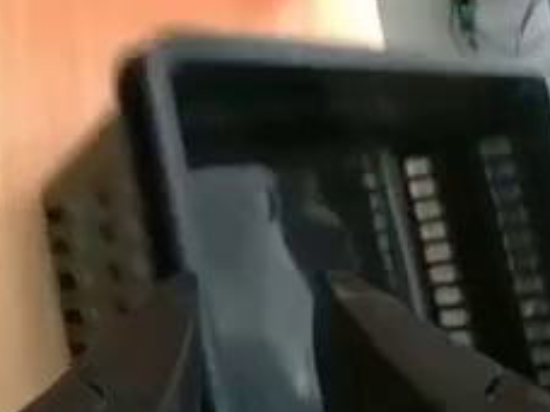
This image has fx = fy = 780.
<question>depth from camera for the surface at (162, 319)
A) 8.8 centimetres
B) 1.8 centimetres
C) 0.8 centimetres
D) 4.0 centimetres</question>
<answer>A</answer>
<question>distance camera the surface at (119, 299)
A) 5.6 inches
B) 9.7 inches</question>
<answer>A</answer>
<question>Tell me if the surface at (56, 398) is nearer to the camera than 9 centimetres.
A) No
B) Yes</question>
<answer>B</answer>
